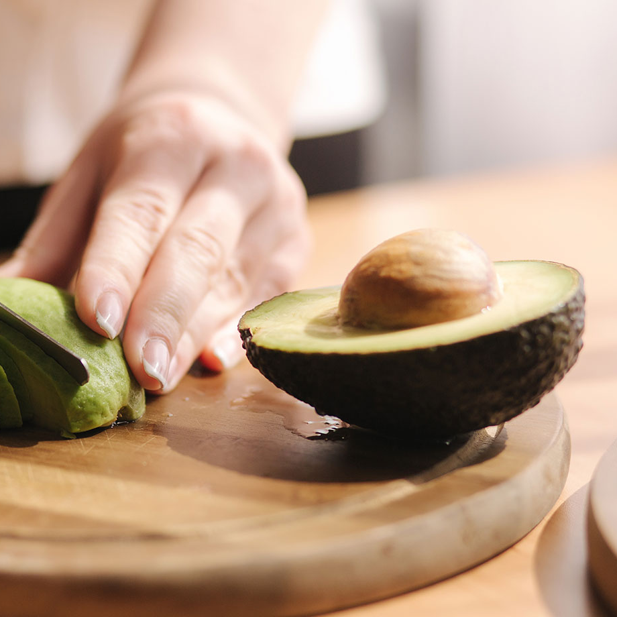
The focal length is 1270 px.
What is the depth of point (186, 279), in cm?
38.5
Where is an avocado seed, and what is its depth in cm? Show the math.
Position in the image: (419, 282)
Edges: (340, 300), (493, 267)
Size in the image = √((493 − 340)² + (300 − 267)²) = 157 px
Physical size ≈ 3.8 cm
Distance = focal length × physical size / size in the image = 1270 × 3.8 / 157 = 30.7 cm
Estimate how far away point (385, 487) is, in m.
0.298
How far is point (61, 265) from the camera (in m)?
0.444
